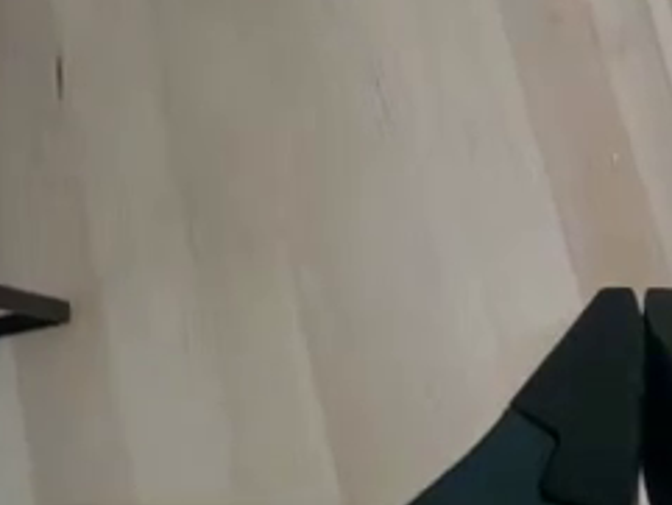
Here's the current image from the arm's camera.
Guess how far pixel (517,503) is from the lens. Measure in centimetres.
Its depth is about 5.9 cm.

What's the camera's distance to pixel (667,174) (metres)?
Approximately 0.460 m.

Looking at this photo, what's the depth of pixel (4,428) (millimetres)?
Around 493 mm.

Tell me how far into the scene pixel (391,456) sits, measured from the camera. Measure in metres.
About 0.460 m.

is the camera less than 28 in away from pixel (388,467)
Yes.

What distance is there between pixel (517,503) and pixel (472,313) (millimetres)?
Roughly 411 mm in a straight line.

